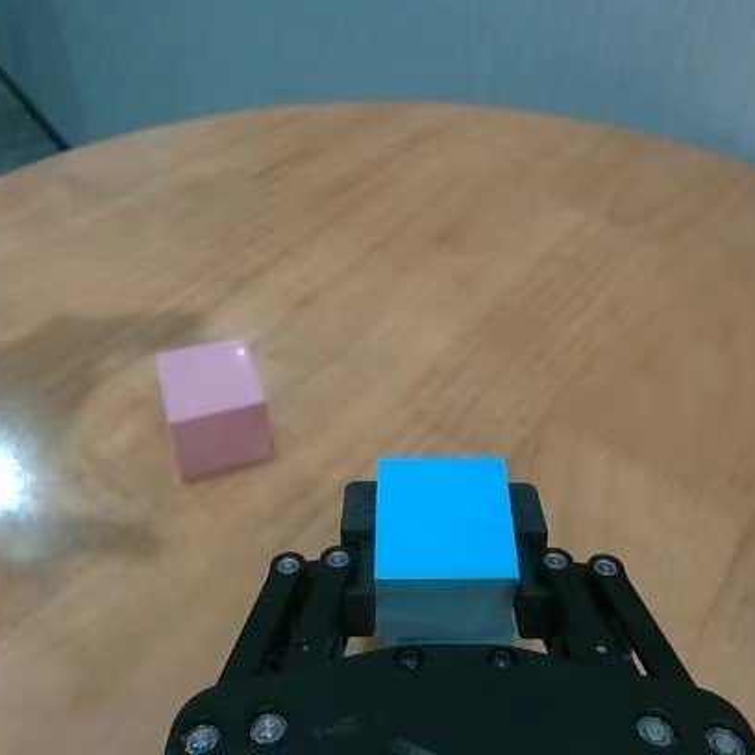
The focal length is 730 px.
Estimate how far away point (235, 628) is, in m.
0.20
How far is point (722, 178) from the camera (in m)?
0.41
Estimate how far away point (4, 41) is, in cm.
190.6
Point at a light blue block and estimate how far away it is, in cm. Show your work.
Location: (448, 569)
Opposite edges: (376, 549), (515, 549)
Size in pixels = 515 - 376 = 139 px
Actual size ≈ 2.7 cm
Depth = focal length * actual size / size in pixels = 730 * 2.7 / 139 = 14.2 cm
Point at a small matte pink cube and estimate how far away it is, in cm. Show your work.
Location: (213, 398)
Opposite edges: (201, 344), (228, 467)
Size in pixels = sqrt((228 - 201)^2 + (467 - 344)^2) = 126 px
Actual size ≈ 4.1 cm
Depth = focal length * actual size / size in pixels = 730 * 4.1 / 126 = 23.8 cm
